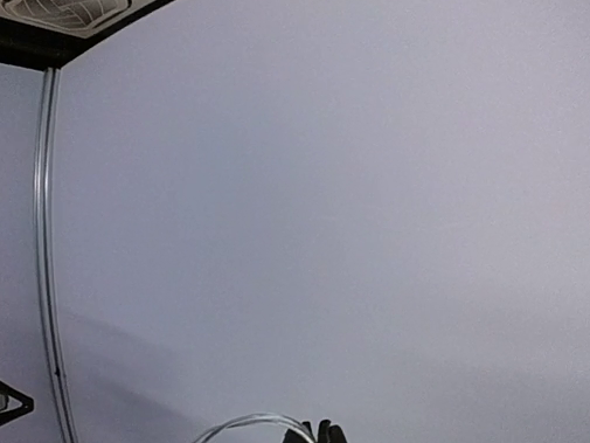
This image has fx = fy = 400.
- camera distance the surface at (92, 21) minus the surface at (179, 436) (millimeters): 1848
- farther of the surface at (13, 330) and the surface at (317, 12): surface at (13, 330)
- farther one between the surface at (12, 359) and the surface at (359, 251): surface at (12, 359)
- the surface at (116, 316) depth (millimeters): 606
- true distance the surface at (12, 359) to the surface at (317, 12) (millimeters): 841
- spatial distance the surface at (359, 251) to the surface at (179, 436) (millimeters): 418
